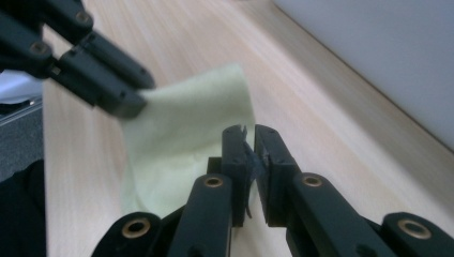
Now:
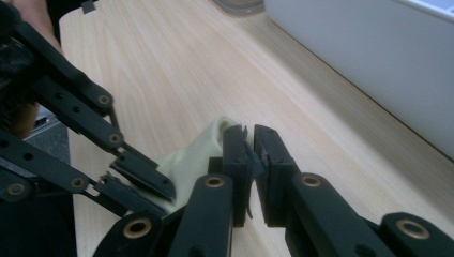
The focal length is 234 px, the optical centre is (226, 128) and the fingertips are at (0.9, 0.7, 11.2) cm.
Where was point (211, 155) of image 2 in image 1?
[210, 154]
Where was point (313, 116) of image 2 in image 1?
[318, 111]
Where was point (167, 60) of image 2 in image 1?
[159, 44]
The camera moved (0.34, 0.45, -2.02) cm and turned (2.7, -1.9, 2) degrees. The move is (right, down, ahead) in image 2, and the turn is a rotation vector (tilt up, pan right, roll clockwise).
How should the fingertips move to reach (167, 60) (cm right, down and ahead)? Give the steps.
In image 1: (159, 44)
Lens distortion: small
Corrected for the turn = (159, 44) rotated by (-2.7, 1.9, -2) degrees = (166, 59)
Shift in x = 166 − 167 = -1 px, too small to triangulate
Estimated depth ≈ 26.3 cm
Right of the camera = (x − centre x) × depth / focal length = (167 − 226) × 26.3 / 234 = -6.6 cm
Down from the camera = (y − centre y) × depth / focal length = (60 − 128) × 26.3 / 234 = -7.6 cm
From the fingertips = (right, down, depth) − fingertips = (-6.6, -7.6, 26.3) − (0.9, 0.7, 11.2) = (-7.5, -8.3, 15.1) cm
Between the fingers? no
